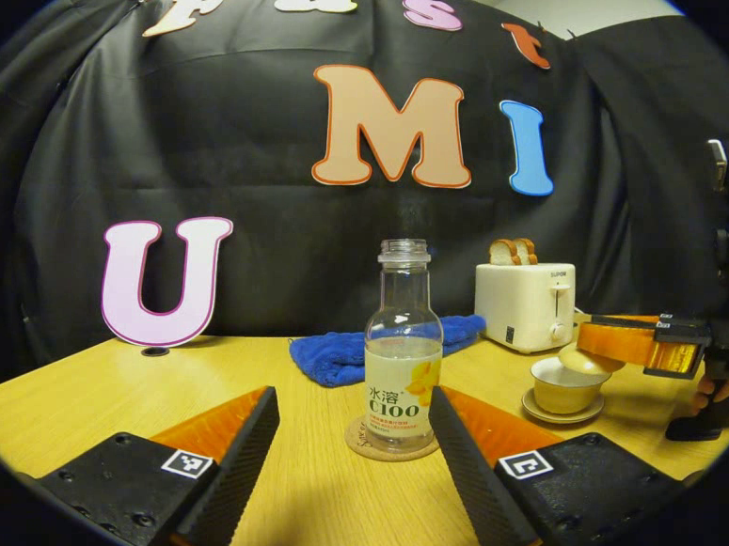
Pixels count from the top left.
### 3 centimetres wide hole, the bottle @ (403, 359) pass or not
no

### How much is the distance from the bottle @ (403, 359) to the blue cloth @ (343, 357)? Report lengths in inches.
8.0 inches

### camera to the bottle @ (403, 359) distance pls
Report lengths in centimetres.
19.3 centimetres

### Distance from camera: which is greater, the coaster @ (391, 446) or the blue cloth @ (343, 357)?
the blue cloth

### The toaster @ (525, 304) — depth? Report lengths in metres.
0.411 metres

